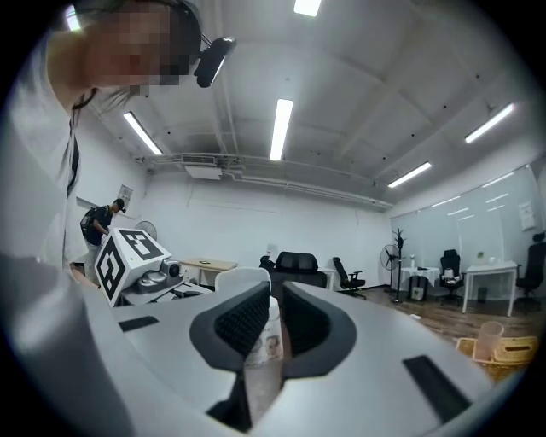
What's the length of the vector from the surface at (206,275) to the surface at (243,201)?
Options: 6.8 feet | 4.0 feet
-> 6.8 feet
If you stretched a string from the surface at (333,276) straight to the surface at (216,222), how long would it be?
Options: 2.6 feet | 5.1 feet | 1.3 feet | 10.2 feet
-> 10.2 feet
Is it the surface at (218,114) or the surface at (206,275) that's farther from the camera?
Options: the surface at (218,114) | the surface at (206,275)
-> the surface at (206,275)
